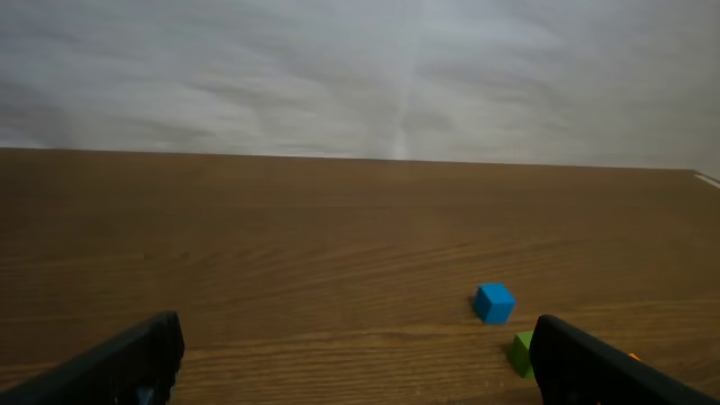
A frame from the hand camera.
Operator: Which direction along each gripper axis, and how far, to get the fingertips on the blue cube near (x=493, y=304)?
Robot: 12.0 cm right; 16.3 cm down; 20.0 cm forward.
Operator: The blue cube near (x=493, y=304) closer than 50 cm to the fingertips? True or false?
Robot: True.
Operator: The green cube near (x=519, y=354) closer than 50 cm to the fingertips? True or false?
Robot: True.
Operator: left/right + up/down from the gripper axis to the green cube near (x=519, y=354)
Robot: 13.2 cm right; 17.7 cm down.
